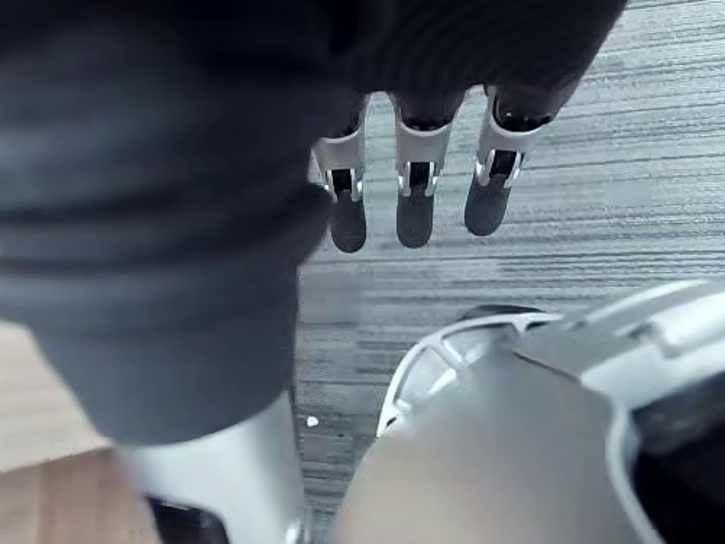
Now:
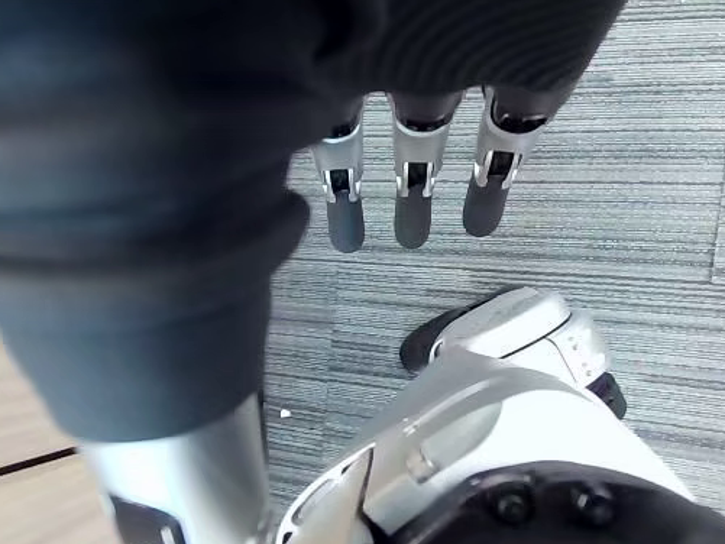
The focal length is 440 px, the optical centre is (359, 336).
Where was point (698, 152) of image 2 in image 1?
[717, 125]
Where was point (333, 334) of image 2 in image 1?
[358, 335]
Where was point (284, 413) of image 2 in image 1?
[311, 420]
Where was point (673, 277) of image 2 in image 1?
[708, 248]
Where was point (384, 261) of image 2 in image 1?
[405, 257]
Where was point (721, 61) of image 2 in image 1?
out of view
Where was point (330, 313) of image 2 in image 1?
[353, 314]
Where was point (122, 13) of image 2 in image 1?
on the gripper
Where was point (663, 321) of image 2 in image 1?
hidden
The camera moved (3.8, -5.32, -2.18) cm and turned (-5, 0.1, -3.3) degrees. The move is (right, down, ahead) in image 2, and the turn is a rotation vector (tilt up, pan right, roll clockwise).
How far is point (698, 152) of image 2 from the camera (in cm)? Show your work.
Same point in image 1: (717, 125)
Lens distortion: small
With the camera's turn undone = (717, 125) rotated by (5, -0.1, 3.3) degrees = (745, 98)
Shift in y = 98 − 152 = -54 px
Pixels from centre = 98 − 336 = -238 px
Depth = (focal length × move down − pixels from centre × move ahead) ÷ shift = (440 × (-5.32) − (-238) × (-2.18)) ÷ (-54) = (-2340.8 − 518.84) ÷ (-54) = -2859.64 ÷ (-54) = 53.0 cm
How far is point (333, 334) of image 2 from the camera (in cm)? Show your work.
Same point in image 1: (358, 335)
Lens distortion: small
With the camera's turn undone = (358, 335) rotated by (5, -0.1, 3.3) degrees = (358, 296)
Shift in y = 296 − 334 = -38 px
Pixels from centre = 296 − 336 = -40 px
Depth = (focal length × move down − pixels from centre × move ahead) ÷ shift = (440 × (-5.32) − (-40) × (-2.18)) ÷ (-38) = (-2340.8 − 87.2) ÷ (-38) = -2428 ÷ (-38) = 63.9 cm
